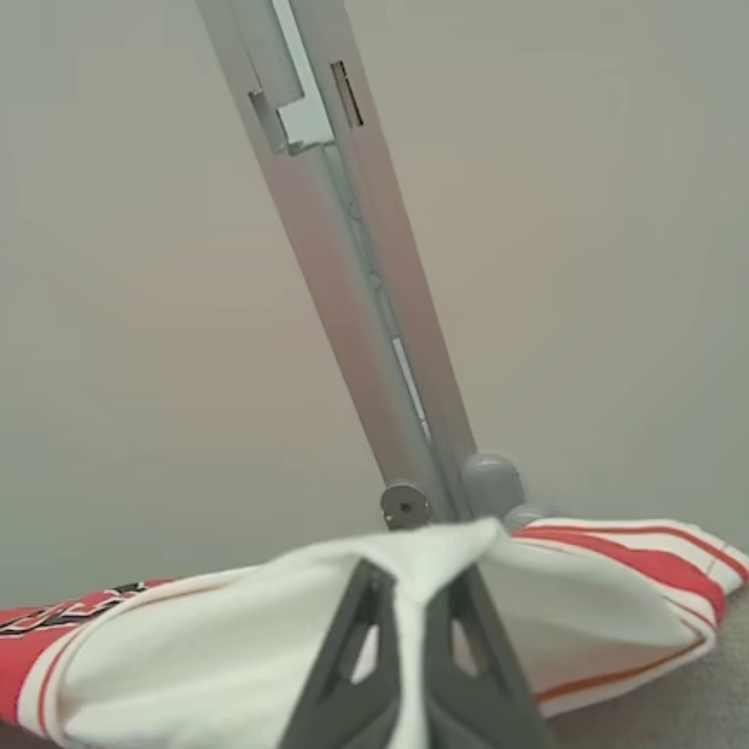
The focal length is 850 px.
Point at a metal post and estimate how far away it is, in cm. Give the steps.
Location: (336, 227)
Edges: (279, 217), (394, 173)
Size in the image = √((394 - 279)² + (217 - 173)²) = 123 px
Physical size ≈ 7.3 cm
Distance = focal length × physical size / size in the image = 850 × 7.3 / 123 = 50.4 cm
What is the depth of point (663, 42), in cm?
42.0
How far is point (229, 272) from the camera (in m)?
0.533
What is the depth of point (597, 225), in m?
0.477
